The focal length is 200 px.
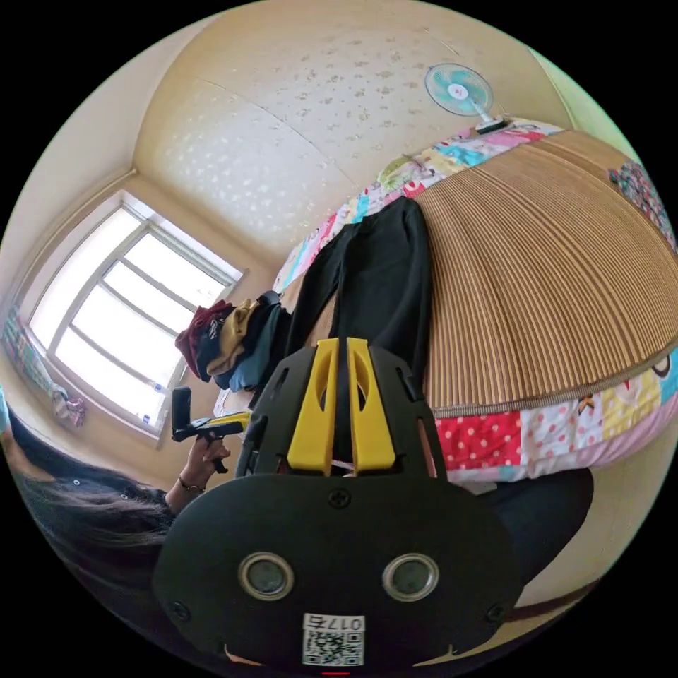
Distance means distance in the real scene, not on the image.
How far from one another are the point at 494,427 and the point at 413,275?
1.137 feet

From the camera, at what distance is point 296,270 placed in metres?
1.369

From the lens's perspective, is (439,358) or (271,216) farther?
(271,216)

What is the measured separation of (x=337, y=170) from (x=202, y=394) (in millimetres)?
2191

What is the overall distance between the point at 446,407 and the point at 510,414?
0.285ft

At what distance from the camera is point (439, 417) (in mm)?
237

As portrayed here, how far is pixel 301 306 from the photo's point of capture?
0.752m

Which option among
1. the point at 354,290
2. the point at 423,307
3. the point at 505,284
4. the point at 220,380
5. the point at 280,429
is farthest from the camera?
the point at 220,380

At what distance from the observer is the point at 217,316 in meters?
0.789

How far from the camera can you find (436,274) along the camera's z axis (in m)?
0.377

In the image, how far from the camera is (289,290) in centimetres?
118.8

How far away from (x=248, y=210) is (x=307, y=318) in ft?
5.713

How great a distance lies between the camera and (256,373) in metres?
0.726

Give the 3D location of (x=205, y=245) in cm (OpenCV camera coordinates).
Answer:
(-148.4, -110.1, 170.9)

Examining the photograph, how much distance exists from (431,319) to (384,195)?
1.064m

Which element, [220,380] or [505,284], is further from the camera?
[220,380]

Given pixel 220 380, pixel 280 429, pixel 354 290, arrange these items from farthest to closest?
1. pixel 220 380
2. pixel 354 290
3. pixel 280 429

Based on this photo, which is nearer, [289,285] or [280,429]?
[280,429]

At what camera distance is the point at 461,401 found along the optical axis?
0.741 feet

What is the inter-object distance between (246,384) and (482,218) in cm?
92.1

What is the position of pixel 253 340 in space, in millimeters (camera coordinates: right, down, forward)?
(-351, -22, 759)

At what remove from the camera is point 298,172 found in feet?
4.094

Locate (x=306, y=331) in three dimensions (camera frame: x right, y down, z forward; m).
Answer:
(-0.114, -0.049, 0.663)
